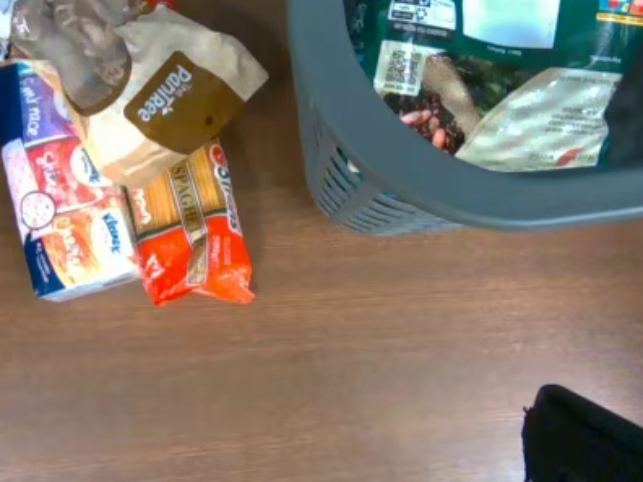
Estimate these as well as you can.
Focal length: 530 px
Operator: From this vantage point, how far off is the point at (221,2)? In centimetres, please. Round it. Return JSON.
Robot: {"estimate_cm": 46}
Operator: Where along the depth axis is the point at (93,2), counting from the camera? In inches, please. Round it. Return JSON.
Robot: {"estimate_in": 15}
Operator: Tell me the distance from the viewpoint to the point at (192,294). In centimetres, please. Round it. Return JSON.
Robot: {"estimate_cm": 41}
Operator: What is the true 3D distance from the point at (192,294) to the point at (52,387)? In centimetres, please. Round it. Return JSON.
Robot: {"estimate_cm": 13}
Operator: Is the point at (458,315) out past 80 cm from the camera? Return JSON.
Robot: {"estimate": false}
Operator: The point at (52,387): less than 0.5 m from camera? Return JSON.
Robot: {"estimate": true}
